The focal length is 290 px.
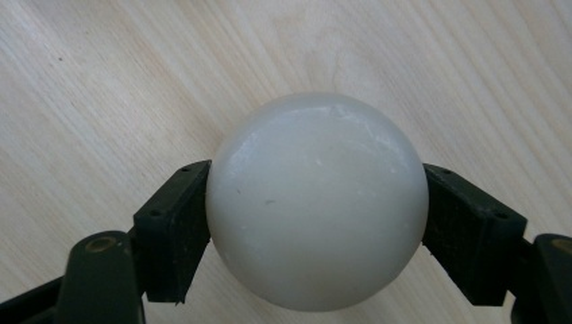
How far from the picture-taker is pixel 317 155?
0.075 meters

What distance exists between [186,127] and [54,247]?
3.33 inches

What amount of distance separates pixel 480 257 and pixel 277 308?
0.110 m

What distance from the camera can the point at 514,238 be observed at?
0.215 feet

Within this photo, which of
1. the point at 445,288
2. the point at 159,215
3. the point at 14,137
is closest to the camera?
the point at 159,215

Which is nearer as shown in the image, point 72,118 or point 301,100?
point 301,100

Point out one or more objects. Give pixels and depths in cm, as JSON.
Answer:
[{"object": "white ball", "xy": [317, 203], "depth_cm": 7.6}]

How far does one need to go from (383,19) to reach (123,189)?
0.483ft

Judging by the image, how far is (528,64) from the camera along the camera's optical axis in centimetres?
14.8

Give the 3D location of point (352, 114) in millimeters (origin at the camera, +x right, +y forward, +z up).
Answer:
(18, 78, 13)

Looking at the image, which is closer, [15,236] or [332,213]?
[332,213]

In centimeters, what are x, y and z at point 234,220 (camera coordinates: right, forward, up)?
(-1.4, 8.0, -1.6)

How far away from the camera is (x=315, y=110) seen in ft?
0.251

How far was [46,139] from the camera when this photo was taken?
0.132 m

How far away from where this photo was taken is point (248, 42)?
135 mm

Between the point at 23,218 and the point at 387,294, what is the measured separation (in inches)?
7.15

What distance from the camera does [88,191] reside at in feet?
0.445

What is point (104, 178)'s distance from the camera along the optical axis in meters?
0.136
